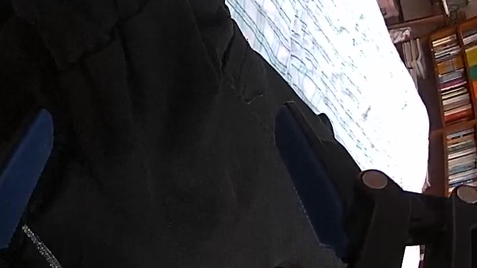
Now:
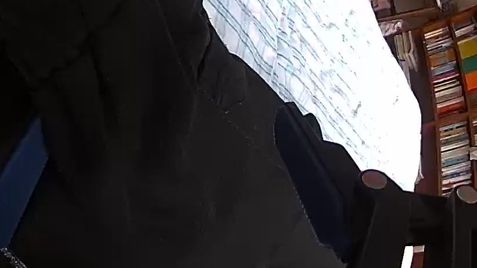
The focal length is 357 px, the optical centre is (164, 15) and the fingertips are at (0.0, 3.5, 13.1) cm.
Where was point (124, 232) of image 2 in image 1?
[148, 221]
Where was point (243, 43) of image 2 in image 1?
[259, 42]
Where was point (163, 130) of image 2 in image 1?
[188, 120]
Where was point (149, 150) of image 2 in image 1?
[174, 139]
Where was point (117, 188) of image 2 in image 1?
[144, 175]
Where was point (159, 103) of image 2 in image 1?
[184, 93]
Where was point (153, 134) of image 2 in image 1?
[178, 123]
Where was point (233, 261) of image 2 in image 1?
[250, 252]
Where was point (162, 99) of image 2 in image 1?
[187, 89]
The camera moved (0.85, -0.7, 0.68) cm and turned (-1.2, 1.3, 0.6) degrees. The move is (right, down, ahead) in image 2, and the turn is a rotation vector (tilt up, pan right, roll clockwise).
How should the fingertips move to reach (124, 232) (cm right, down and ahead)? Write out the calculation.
Same point in image 1: (148, 221)
Lens distortion: too large to triangulate
Estimated depth ~ 14.4 cm
Right of the camera ~ -1.9 cm
Down from the camera ~ 10.2 cm
Offset = (right, down, depth) - fingertips = (-1.9, 10.2, 14.4) - (0.0, 3.5, 13.1) = (-1.9, 6.7, 1.3) cm
Between the fingers? no
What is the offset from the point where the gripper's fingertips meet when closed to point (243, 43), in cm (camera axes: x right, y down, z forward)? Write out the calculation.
Same point in image 1: (259, 42)
Lens distortion: too large to triangulate
Estimated depth ~ 29.9 cm
Right of the camera ~ 6.8 cm
Down from the camera ~ 2.4 cm
Offset = (right, down, depth) - fingertips = (6.8, 2.4, 29.9) - (0.0, 3.5, 13.1) = (6.8, -1.1, 16.8) cm
Between the fingers? no
